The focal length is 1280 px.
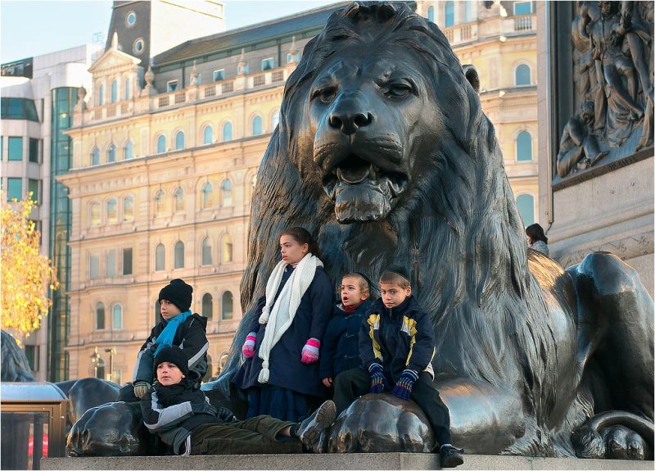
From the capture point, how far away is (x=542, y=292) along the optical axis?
5664 millimetres

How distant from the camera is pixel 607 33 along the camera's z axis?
481 inches

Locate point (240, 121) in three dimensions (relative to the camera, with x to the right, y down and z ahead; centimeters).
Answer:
(-489, -638, 7175)

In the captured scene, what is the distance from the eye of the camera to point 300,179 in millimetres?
5262

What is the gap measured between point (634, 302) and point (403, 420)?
212 cm

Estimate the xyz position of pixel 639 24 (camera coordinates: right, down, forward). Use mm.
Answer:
(2881, -1948, 11797)

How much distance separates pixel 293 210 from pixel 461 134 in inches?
29.9

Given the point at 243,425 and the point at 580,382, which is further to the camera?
the point at 580,382

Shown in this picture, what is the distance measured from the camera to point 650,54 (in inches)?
455

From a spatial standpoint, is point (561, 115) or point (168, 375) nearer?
point (168, 375)

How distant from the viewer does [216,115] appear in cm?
7312

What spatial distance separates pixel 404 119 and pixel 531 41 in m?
56.0

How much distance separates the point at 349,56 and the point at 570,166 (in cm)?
799

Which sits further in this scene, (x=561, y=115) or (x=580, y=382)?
(x=561, y=115)

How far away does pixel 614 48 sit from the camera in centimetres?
1211

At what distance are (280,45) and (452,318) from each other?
6856 cm

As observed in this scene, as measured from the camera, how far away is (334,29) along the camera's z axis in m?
5.27

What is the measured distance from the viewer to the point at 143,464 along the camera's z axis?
4.51m

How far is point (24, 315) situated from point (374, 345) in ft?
145

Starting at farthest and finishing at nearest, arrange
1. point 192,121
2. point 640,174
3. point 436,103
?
point 192,121, point 640,174, point 436,103

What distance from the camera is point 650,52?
11562 mm

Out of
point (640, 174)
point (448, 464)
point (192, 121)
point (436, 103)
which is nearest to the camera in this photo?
point (448, 464)

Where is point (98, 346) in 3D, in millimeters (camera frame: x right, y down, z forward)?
(-13530, 6535, 75625)
